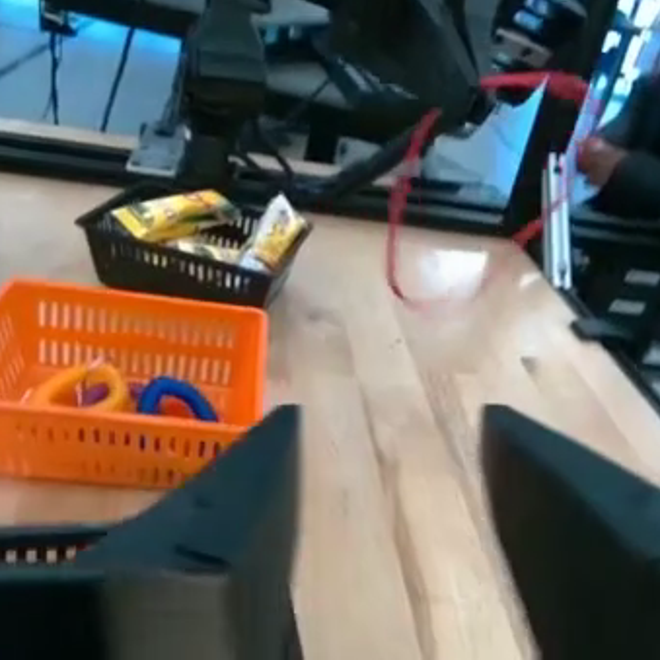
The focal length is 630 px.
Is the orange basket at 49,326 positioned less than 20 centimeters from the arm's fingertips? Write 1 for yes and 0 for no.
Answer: 0
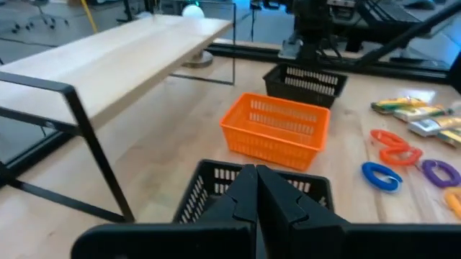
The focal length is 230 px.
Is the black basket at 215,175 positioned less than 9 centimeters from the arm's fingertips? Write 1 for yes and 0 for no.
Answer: 0
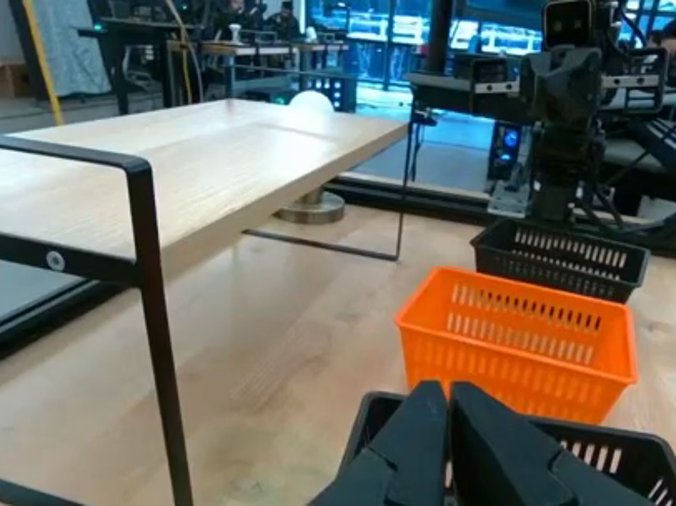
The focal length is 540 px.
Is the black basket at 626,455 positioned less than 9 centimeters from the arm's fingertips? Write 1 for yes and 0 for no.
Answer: 0
